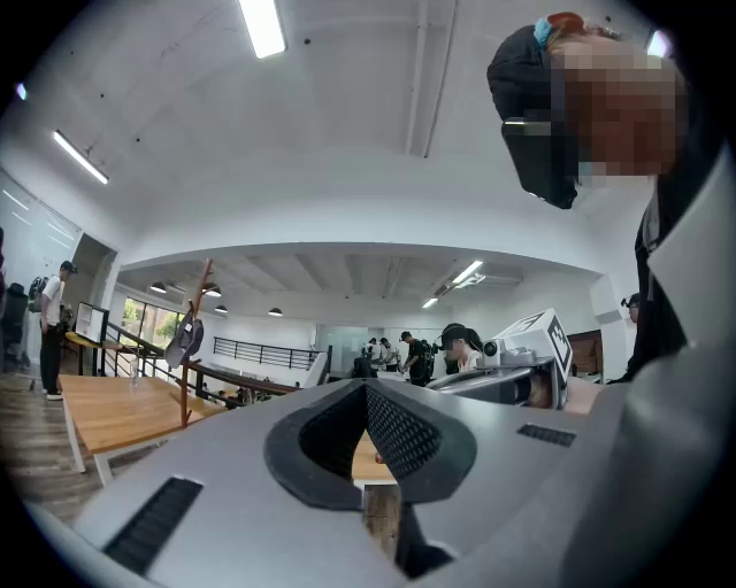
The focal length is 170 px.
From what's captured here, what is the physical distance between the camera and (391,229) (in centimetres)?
144.8

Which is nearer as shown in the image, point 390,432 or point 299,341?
point 390,432

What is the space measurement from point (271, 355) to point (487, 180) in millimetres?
8310

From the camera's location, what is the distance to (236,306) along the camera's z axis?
602.1 cm

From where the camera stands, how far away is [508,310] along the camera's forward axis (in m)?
3.826

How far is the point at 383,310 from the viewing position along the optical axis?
5.743m

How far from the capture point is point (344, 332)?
623.8 centimetres

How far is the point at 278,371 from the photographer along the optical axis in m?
6.384

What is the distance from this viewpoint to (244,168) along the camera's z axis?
69.61 inches

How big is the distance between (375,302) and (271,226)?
15.021 ft

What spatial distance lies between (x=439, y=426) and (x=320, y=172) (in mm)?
2217

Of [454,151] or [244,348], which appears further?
[244,348]

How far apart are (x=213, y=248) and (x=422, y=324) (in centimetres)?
560.2

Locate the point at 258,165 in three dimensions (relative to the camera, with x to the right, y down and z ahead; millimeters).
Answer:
(-1433, -1715, 1751)

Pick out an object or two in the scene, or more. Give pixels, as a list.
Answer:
- red-brown coat stand (184, 392)

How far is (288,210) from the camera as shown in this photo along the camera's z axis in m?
1.547

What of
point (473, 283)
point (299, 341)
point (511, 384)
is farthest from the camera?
point (299, 341)

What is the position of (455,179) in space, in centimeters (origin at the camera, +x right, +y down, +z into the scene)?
(98.4, -128.4, 158.6)
